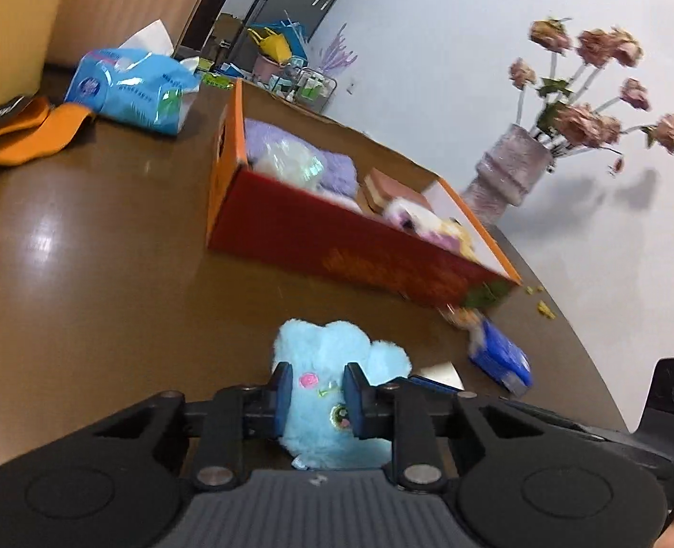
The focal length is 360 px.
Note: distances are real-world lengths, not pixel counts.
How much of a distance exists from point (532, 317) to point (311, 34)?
113.67 inches

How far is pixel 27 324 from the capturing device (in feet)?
0.412

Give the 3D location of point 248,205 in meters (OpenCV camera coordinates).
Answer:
(-0.056, -0.044, 0.219)

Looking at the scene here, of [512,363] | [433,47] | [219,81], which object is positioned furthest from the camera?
[219,81]

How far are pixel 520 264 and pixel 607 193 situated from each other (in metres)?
0.305

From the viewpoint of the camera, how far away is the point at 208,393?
0.166 meters

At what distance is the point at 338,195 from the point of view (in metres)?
0.389

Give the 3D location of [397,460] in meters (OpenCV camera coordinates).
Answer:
(0.012, 0.037, 0.064)

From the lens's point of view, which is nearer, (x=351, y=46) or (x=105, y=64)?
(x=105, y=64)

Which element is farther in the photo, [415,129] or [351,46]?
[351,46]

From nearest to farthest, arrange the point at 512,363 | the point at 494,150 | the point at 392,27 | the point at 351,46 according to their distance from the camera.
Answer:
the point at 512,363 < the point at 494,150 < the point at 392,27 < the point at 351,46

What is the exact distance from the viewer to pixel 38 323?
13.0cm

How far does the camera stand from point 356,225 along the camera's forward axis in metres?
0.251

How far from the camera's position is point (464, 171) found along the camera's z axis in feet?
3.611

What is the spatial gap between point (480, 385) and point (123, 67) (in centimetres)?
46.3

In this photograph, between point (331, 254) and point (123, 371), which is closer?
point (123, 371)

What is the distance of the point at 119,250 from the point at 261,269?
103 mm

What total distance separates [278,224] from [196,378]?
0.115 meters

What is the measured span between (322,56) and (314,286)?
8.191ft

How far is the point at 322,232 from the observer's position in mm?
250

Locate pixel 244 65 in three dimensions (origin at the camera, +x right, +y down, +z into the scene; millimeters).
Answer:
(-745, -1734, 2517)

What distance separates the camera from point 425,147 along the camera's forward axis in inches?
50.00

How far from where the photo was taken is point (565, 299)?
74.0 centimetres
